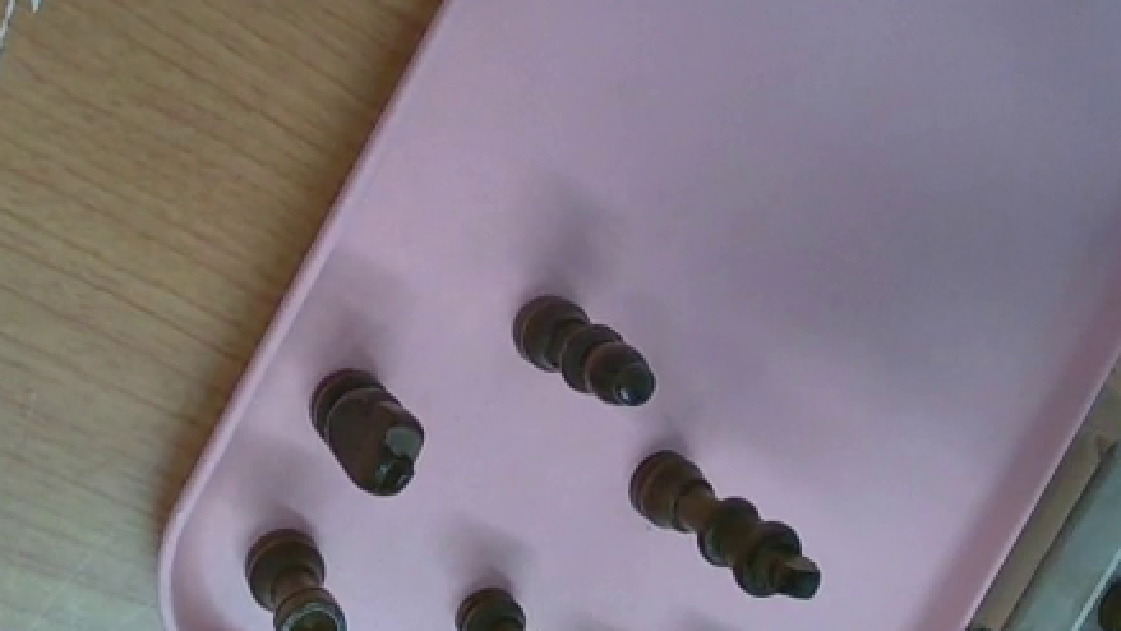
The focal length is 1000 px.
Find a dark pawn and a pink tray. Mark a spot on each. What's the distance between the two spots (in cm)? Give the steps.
Dark pawn: at (552, 333), depth ≈ 21.5 cm
Pink tray: at (849, 57), depth ≈ 24.1 cm
Gap across the image ≈ 10.0 cm
Depth gap = 24.1 − 21.5 = 2.6 cm
Total distance = √(gap across the image² + depth gap²) = √(10.0² + 2.6²) = 10.3 cm
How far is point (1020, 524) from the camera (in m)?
0.283
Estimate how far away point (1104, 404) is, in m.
0.308
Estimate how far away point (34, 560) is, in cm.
20.0
